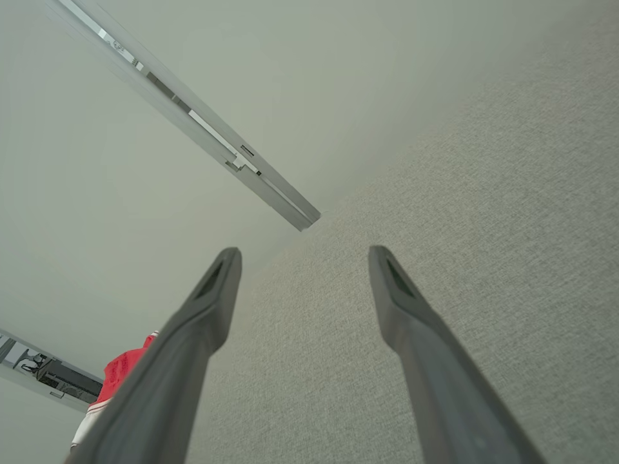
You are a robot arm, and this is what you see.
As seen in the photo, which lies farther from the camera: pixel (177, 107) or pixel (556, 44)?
pixel (177, 107)
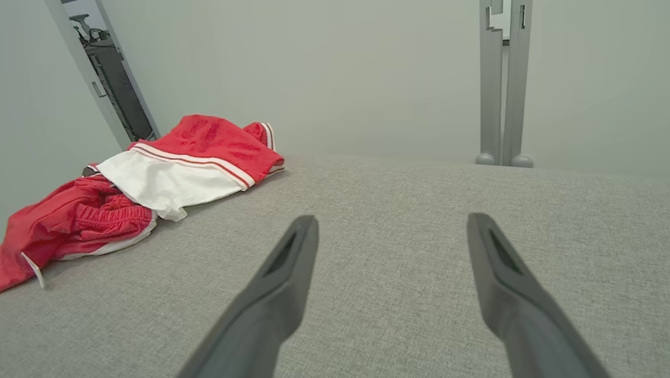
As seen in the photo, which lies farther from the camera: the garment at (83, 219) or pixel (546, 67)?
pixel (546, 67)
